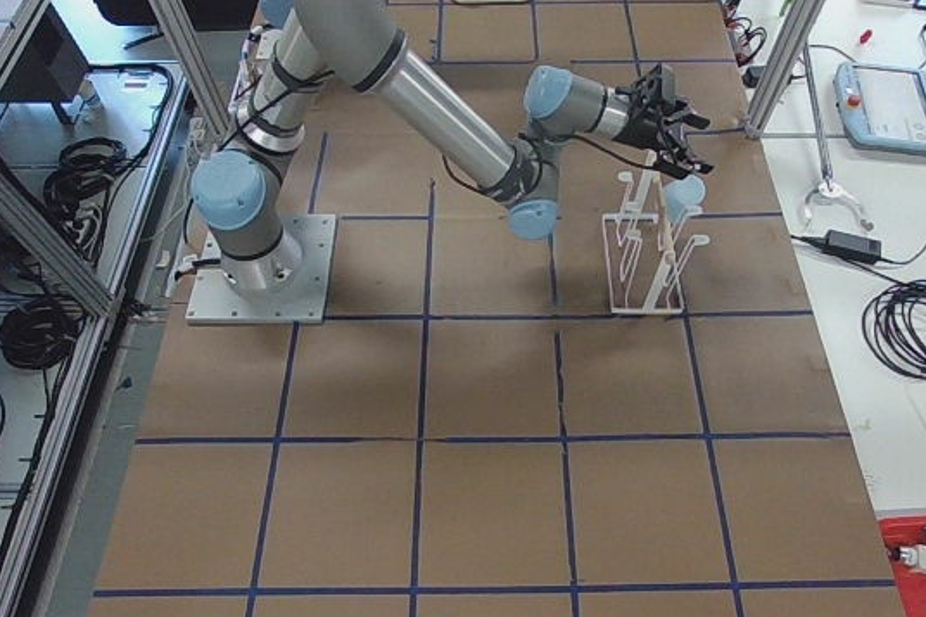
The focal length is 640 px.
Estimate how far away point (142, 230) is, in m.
2.193
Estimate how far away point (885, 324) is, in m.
1.249
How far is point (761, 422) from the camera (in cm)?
107.0
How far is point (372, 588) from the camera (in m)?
0.947
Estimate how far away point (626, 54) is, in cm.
155.2
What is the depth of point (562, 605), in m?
0.933
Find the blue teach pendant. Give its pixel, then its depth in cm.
(880, 108), 152.0 cm
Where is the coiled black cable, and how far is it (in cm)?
(921, 330), 123.2 cm
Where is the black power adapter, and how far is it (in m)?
(847, 242), 1.328 m
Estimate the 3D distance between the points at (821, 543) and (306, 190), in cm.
114.6
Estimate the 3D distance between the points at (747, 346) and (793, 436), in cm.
17.8
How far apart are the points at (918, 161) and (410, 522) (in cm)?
138.5
